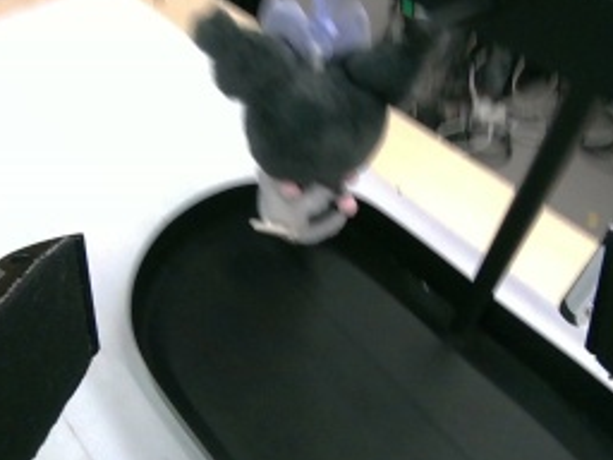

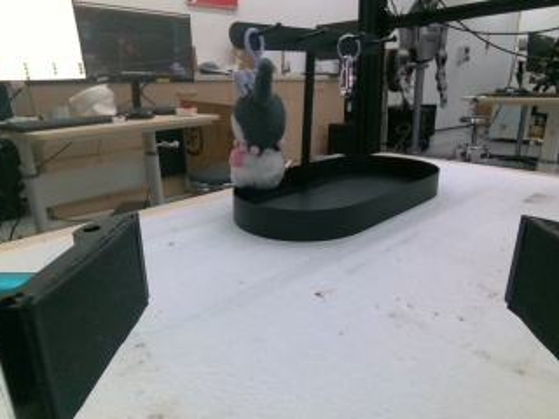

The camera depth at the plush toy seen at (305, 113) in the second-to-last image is 21 cm.
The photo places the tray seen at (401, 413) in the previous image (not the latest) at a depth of 26 cm.
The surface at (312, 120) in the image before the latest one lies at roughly 21 cm from the camera.
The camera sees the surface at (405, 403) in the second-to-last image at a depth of 26 cm.
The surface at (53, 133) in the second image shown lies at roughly 126 cm from the camera.
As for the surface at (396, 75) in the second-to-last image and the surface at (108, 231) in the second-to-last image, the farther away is the surface at (108, 231) in the second-to-last image.
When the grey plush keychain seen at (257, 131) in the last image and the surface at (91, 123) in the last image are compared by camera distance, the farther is the surface at (91, 123) in the last image.
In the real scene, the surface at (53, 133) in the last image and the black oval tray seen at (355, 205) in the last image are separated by 126 cm, point to point.
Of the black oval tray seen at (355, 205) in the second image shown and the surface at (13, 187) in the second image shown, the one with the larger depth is the surface at (13, 187) in the second image shown.
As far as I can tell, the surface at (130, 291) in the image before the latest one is 26 cm from the camera.
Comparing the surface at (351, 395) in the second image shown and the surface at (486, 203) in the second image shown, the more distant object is the surface at (486, 203) in the second image shown.
